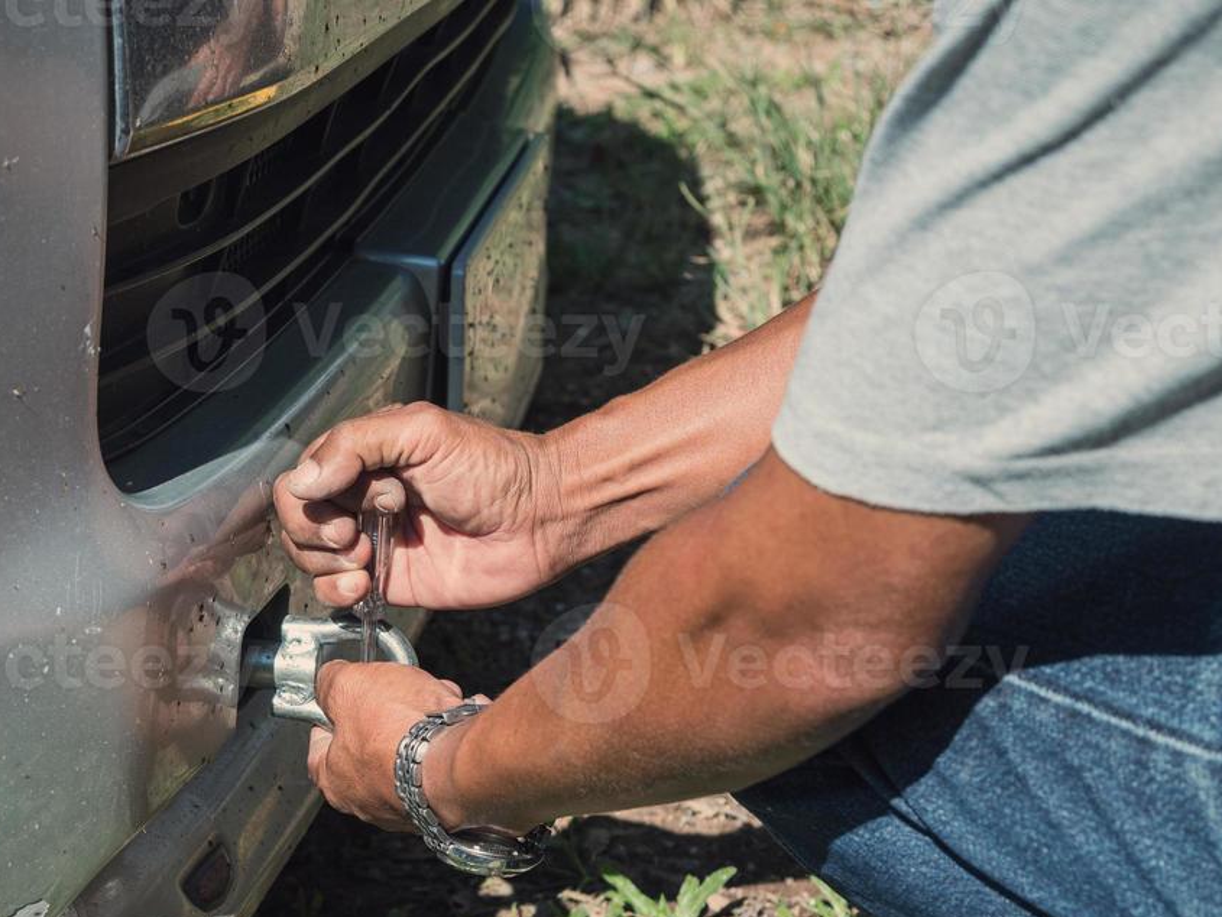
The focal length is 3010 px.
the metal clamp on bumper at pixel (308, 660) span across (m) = 0.06
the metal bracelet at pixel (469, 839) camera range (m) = 1.46
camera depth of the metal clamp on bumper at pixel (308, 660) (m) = 1.53
